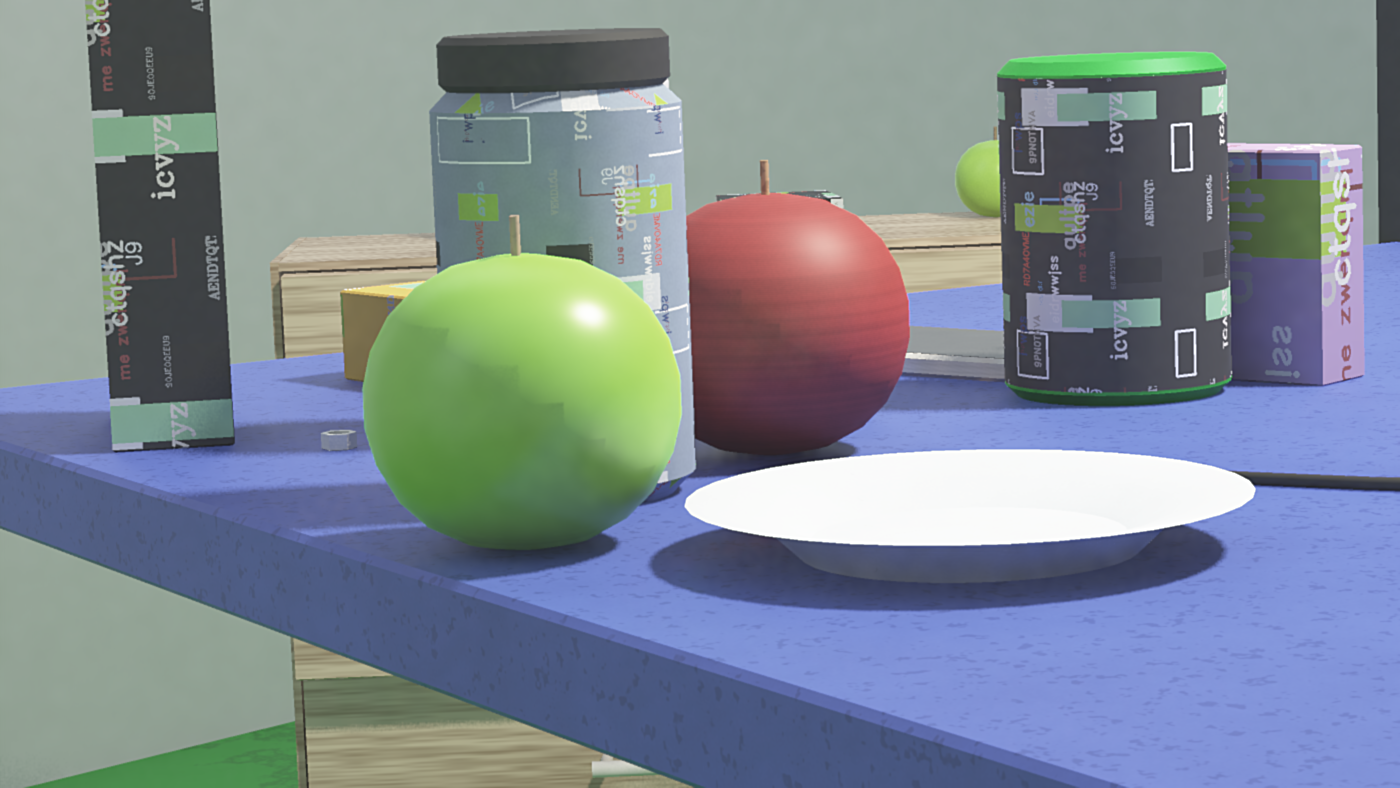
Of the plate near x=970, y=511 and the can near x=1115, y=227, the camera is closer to the plate.
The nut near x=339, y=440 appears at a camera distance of 103.3 cm.
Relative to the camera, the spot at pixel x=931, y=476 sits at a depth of 87.6 cm.
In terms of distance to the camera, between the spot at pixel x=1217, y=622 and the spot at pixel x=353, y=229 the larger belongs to the spot at pixel x=353, y=229.
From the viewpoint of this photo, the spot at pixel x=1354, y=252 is 110.3 cm away.
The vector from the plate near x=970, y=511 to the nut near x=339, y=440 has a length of 25.2 cm.
